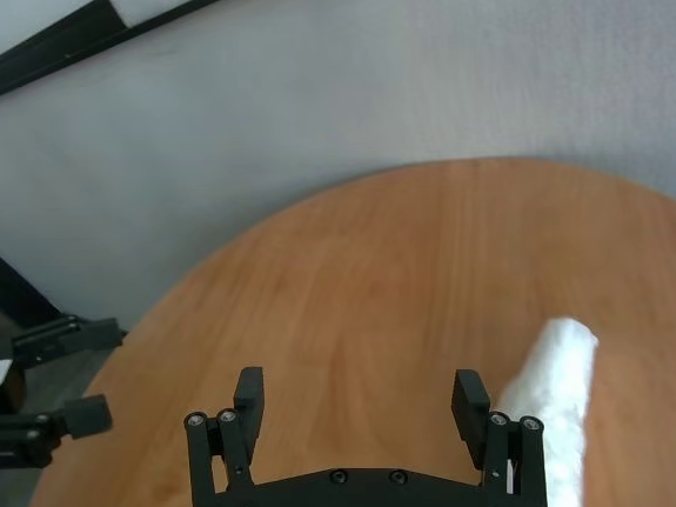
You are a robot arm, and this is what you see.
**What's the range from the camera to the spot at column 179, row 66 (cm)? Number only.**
62.7

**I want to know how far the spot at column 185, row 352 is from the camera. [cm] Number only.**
46.6

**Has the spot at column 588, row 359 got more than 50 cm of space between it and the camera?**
no

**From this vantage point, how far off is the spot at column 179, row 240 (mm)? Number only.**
1014

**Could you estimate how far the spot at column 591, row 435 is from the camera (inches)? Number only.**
10.4

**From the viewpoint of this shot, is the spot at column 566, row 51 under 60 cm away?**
yes

